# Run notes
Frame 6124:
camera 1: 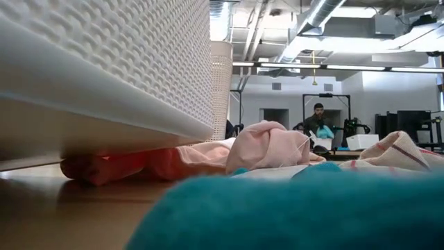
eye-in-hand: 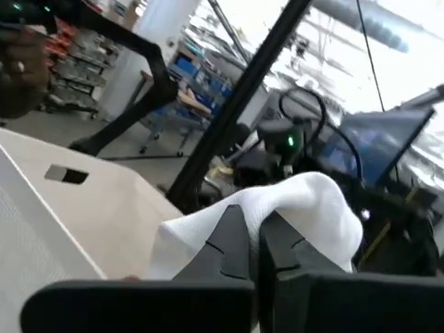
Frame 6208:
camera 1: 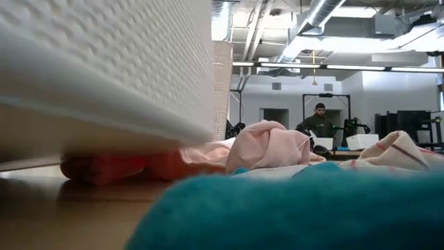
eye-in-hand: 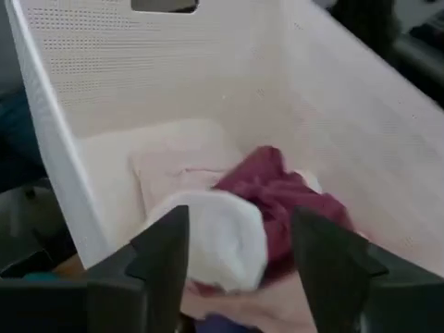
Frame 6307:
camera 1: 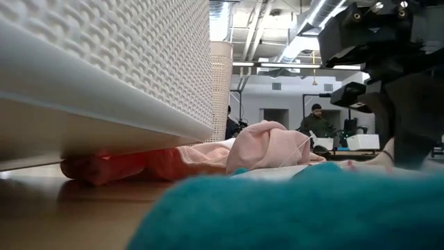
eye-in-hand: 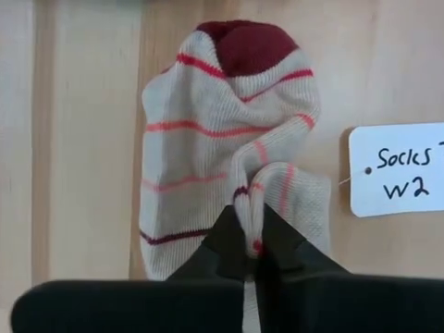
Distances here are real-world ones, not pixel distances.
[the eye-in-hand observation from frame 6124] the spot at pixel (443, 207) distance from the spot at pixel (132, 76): 479 cm
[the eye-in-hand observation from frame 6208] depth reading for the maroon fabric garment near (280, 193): 25 cm
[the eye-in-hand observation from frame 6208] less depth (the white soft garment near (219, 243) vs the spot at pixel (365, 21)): the white soft garment near (219, 243)
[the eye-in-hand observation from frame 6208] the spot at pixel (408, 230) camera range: 31 cm
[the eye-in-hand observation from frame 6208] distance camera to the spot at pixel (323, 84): 35 cm
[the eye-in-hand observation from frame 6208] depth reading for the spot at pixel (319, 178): 38 cm
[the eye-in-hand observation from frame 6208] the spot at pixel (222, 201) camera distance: 20 cm
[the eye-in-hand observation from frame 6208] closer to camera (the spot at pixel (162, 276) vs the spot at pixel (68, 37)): the spot at pixel (162, 276)
